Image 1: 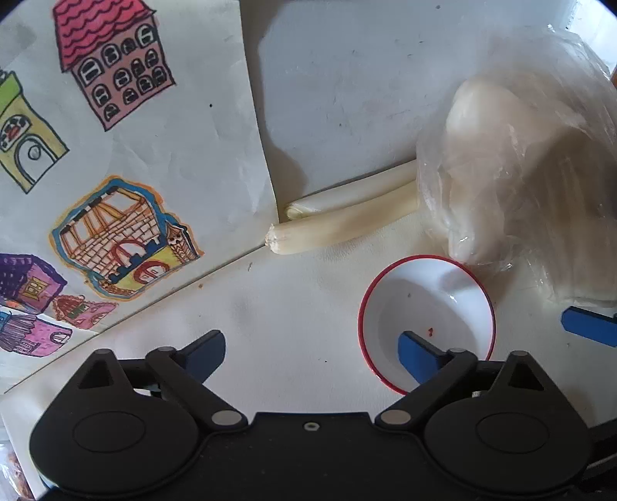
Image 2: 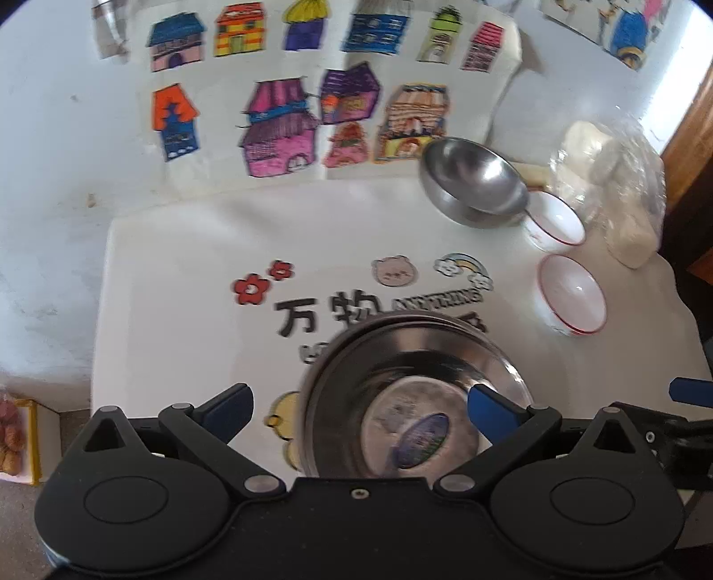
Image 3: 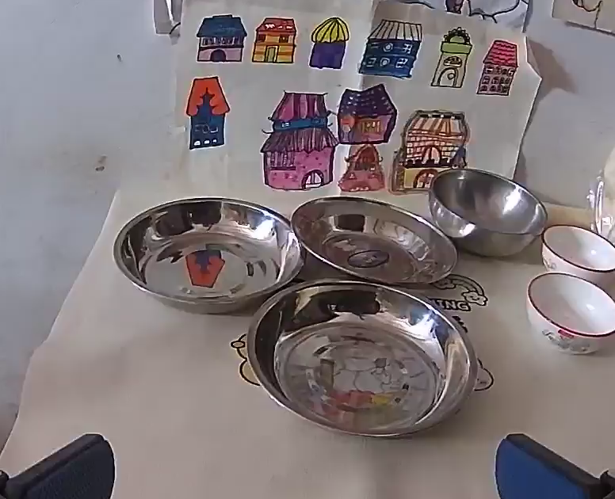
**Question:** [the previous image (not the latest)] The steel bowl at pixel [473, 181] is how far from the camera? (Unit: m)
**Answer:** 0.33

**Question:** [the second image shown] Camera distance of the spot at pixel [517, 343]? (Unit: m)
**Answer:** 0.26

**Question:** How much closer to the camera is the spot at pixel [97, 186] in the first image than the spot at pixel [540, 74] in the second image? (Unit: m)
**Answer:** 0.17

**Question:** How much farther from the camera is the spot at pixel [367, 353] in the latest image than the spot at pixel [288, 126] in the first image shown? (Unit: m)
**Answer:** 0.29

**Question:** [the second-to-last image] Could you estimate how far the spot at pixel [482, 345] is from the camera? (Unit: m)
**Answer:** 0.22

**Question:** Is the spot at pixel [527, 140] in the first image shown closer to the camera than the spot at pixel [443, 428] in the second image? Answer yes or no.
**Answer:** Yes

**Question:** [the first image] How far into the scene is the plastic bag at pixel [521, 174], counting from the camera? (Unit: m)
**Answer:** 0.10

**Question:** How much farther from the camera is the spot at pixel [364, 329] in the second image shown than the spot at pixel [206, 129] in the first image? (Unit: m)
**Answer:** 0.10

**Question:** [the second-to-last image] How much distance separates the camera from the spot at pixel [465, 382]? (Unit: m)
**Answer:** 0.22

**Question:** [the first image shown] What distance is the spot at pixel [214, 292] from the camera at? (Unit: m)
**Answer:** 0.20

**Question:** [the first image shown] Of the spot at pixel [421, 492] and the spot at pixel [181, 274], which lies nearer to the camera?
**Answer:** spot at pixel [421, 492]

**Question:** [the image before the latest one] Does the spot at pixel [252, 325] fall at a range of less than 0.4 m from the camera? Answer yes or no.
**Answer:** Yes

